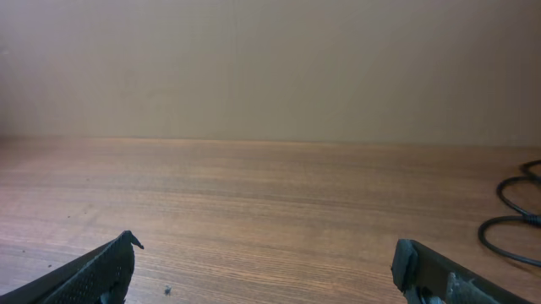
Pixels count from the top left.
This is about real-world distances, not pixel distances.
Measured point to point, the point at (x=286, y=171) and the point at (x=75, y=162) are 48 cm apart.
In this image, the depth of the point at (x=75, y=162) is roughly 62 cm.
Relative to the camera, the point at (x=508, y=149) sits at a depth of 53 cm.
